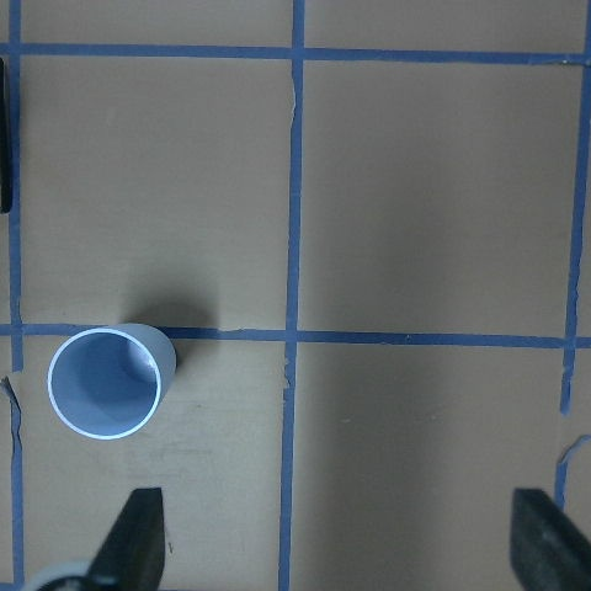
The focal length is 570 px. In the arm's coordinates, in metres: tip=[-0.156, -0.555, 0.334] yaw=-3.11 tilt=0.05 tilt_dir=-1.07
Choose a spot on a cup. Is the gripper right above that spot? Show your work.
Cup: pixel (111, 374)
Spot straight below the gripper: (311, 338)
Offset right in the image ~ -0.169 m
Offset up in the image ~ -0.027 m
Image right, in the arm's axes = (cos(yaw), sin(yaw)) = (cos(-3.11), sin(-3.11)) = (-1.000, -0.032)
Image up, in the arm's axes = (-sin(yaw), cos(yaw)) = (0.032, -1.000)
Move = offset right * image right + offset up * image up = -0.169 * (-1.000, -0.032) + (-0.027) * (0.032, -1.000) = (0.168, 0.032) m
Goal = tip + move = (-0.156, -0.555) + (0.168, 0.032) = (0.012, -0.523) m
Length of the move = sqrt(0.168**2 + 0.032**2) = 0.171 m
Lined up (within 0.02 m)? 0.171 >= 0.02, so no
